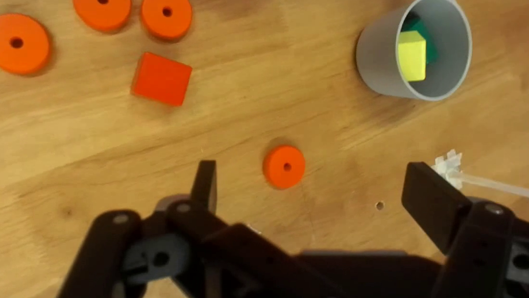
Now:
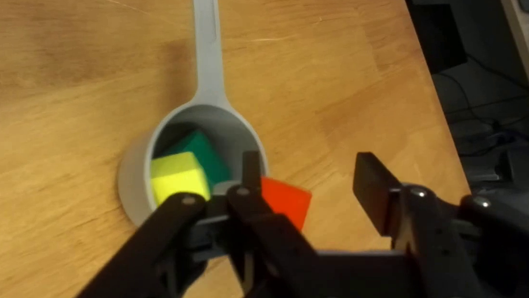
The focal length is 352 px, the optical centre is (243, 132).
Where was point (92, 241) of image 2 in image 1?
[338, 87]
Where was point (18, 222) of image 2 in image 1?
[303, 67]
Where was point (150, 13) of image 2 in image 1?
out of view
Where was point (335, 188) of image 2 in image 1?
[503, 84]
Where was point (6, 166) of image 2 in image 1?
[300, 31]
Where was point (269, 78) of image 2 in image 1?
out of view
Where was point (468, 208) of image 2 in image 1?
on the gripper
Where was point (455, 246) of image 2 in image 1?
on the gripper
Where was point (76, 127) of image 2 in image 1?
[335, 9]
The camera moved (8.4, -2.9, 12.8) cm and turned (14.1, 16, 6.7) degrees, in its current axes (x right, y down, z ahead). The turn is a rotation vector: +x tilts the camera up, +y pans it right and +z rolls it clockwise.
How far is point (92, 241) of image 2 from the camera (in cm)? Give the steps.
In image 1: (338, 87)
Lens distortion: small
With the camera's turn undone = (338, 87) rotated by (-14.1, -16, -6.7) degrees = (236, 170)
Shift in x = 236 - 92 = 144 px
Pixels from centre = 236 - 243 = -7 px
Depth = (focal length * move right - pixels from centre * move ahead) / shift = (352 * 8.4 - (-7) * 12.8) / 144 = (2956.8 - (-89.6)) / 144 = 3046.4 / 144 = 21.2 cm
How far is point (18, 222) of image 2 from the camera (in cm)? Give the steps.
In image 1: (303, 67)
Lens distortion: small
With the camera's turn undone = (303, 67) rotated by (-14.1, -16, -6.7) degrees = (201, 154)
Shift in x = 201 - 18 = 183 px
Pixels from centre = 201 - 243 = -42 px
Depth = (focal length * move right - pixels from centre * move ahead) / shift = (352 * 8.4 - (-42) * 12.8) / 183 = (2956.8 - (-537.6)) / 183 = 3494.4 / 183 = 19.1 cm
